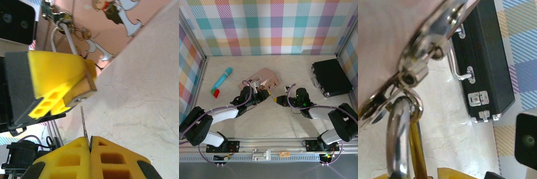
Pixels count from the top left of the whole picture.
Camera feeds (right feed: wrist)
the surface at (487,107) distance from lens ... 19.0 in.
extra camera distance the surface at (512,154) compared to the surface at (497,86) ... 7.7 in.
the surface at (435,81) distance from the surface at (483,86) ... 4.8 in.
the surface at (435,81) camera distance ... 15.8 in.
